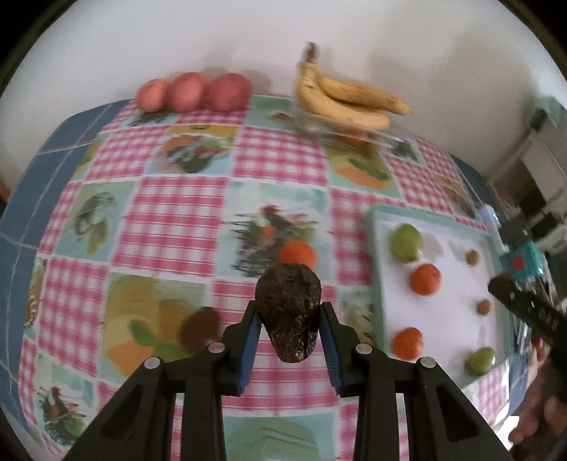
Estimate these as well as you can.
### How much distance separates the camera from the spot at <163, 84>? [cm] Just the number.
25.9

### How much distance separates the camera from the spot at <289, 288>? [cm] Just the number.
10.3

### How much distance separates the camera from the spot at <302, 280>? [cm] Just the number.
10.5

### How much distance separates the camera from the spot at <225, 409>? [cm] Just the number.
14.7

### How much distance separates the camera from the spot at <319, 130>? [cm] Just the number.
27.7

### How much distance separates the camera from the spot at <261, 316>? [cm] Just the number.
10.7

